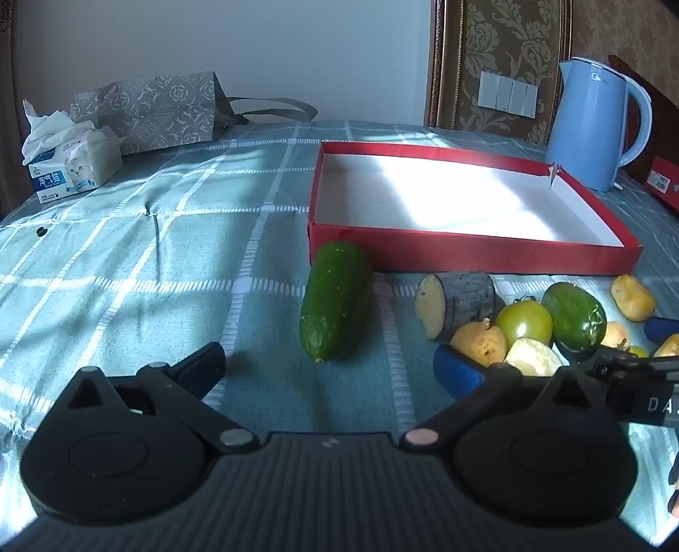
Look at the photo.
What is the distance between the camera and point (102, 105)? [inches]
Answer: Its depth is about 14.5 in.
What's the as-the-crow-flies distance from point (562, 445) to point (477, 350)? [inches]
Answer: Looks like 3.4 in.
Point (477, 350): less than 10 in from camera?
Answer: Yep.
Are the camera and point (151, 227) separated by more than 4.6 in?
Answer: Yep.
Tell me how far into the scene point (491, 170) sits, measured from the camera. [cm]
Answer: 34.0 cm or so.
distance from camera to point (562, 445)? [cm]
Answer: 4.6 cm from the camera.
